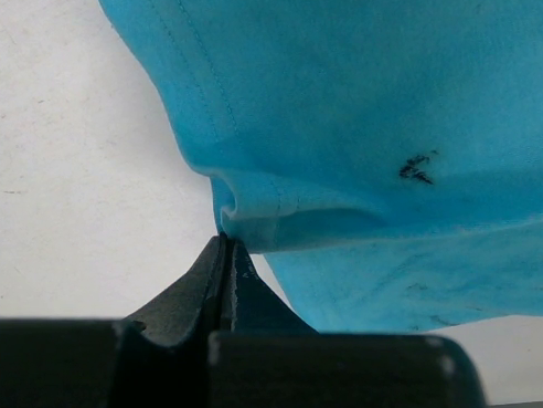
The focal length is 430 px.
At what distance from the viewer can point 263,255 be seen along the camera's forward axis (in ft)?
0.58

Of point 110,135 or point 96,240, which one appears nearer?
point 110,135

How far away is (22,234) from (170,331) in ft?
0.47

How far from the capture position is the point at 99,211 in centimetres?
17.0

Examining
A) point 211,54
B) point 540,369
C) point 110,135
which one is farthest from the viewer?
point 540,369

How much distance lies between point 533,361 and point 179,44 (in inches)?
9.25

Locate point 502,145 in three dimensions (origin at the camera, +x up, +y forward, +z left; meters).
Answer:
(0.018, 0.135, -0.070)

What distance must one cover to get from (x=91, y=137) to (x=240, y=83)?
5.9 cm

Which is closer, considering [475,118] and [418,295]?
[475,118]

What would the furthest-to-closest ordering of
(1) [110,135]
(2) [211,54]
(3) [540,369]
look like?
1. (3) [540,369]
2. (1) [110,135]
3. (2) [211,54]

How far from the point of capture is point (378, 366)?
0.107 ft

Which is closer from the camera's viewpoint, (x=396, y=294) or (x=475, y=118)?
(x=475, y=118)

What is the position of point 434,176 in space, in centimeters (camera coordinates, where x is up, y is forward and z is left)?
(0.9, 14.3, -5.3)

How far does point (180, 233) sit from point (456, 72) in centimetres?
11.5

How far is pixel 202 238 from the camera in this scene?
178 mm

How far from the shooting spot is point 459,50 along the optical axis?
0.12 m

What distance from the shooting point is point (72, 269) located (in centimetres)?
19.8

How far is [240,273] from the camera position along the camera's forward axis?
0.354 ft

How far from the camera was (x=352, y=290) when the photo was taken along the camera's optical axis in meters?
0.19

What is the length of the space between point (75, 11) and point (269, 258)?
11.0 centimetres

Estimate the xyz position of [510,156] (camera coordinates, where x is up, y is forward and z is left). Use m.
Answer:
(0.015, 0.137, -0.074)

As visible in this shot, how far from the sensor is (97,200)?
6.53 inches

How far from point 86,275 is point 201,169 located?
0.323 ft
